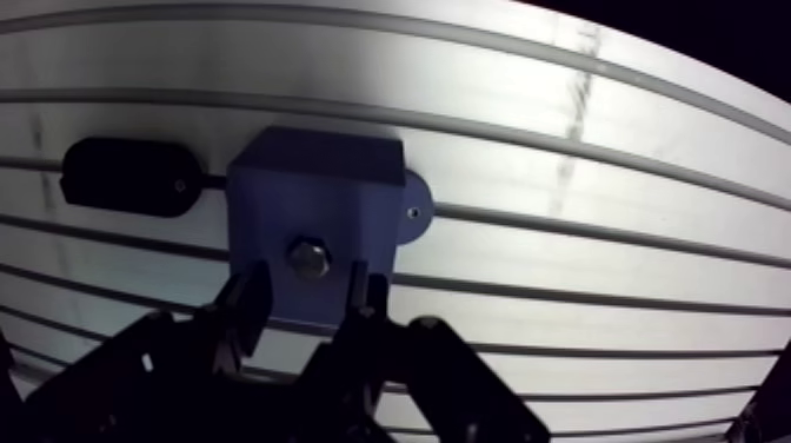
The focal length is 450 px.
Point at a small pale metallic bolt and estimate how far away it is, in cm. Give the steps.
Location: (308, 256)
Edges: (294, 243), (325, 274)
Apparent size = √((325 - 294)² + (274 - 243)²) = 44 px
Physical size ≈ 1.8 cm
Depth = focal length × physical size / apparent size = 450 × 1.8 / 44 = 18.4 cm
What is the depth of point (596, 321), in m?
0.30
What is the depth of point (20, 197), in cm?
25.5
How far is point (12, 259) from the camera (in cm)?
28.0
